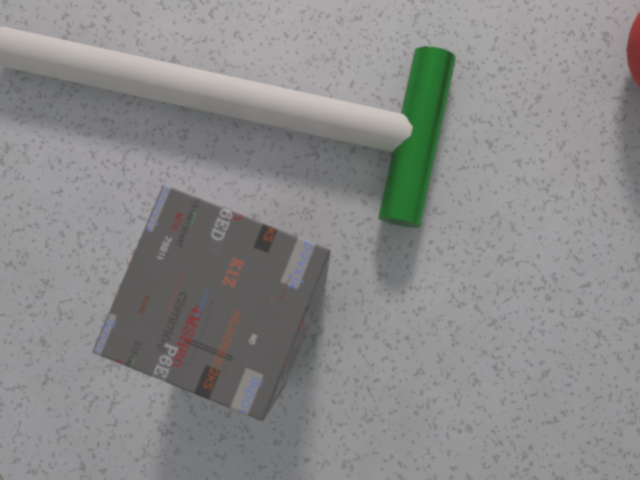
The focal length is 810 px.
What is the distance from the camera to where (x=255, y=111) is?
0.500m

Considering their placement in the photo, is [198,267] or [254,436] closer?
[198,267]

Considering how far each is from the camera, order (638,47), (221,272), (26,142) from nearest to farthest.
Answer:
(221,272) < (638,47) < (26,142)

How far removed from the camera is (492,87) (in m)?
0.525

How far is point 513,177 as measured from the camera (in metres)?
0.518

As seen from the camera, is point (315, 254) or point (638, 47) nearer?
point (315, 254)

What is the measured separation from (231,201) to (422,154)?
0.407ft

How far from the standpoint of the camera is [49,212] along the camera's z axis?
20.31 inches

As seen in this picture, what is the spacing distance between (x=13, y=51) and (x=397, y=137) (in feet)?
0.799

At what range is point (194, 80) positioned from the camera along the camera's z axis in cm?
49.9

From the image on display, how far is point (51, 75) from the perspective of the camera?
0.510 metres

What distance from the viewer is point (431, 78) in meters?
0.498

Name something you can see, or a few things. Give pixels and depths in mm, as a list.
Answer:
- hammer [270,105]: 498 mm

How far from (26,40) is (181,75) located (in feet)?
0.326

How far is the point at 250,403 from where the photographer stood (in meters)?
0.307

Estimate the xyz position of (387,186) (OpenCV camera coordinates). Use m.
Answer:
(0.041, -0.033, 0.498)

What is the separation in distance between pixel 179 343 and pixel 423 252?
0.780ft

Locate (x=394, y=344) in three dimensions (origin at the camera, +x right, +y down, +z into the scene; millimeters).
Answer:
(47, 65, 506)
